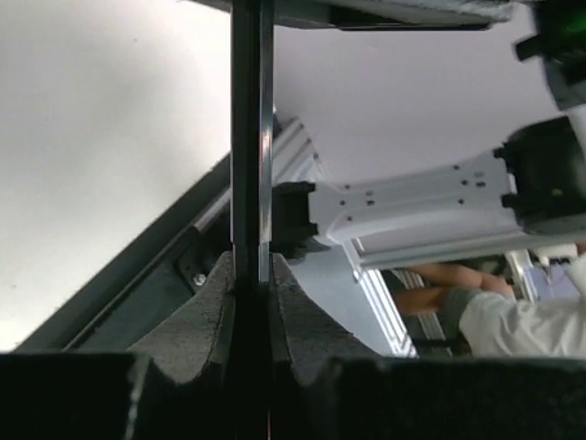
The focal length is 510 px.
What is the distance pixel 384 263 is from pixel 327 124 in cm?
27.4

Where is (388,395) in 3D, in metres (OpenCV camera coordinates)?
(0.006, 0.012, 0.034)

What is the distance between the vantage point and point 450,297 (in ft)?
7.065

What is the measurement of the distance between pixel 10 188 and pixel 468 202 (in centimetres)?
41.2

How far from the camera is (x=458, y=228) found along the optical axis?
87.7 cm

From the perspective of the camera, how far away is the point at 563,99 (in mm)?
257

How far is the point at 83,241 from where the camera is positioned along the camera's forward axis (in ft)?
1.564

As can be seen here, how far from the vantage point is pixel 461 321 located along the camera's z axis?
2023mm

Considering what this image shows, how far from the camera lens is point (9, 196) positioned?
1.381 feet

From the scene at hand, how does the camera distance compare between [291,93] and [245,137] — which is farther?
[291,93]

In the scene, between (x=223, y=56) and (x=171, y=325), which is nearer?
(x=171, y=325)

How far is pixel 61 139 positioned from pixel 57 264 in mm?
122

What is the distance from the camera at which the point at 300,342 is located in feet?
0.292

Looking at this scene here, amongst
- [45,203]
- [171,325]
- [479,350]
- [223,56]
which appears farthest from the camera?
[479,350]

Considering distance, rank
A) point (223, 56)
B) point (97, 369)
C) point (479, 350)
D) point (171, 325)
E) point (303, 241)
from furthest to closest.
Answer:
point (479, 350), point (223, 56), point (303, 241), point (171, 325), point (97, 369)

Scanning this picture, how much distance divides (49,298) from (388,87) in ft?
1.897

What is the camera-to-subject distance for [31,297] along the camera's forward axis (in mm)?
424

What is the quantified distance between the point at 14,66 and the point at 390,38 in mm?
519

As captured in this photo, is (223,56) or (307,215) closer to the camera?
(307,215)

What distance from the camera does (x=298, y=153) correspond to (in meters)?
0.851

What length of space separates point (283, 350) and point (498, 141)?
775mm

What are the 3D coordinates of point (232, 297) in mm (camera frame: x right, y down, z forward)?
(-14, 17, 113)

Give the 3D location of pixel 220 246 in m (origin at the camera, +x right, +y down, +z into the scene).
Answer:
(-0.091, 0.033, 0.632)
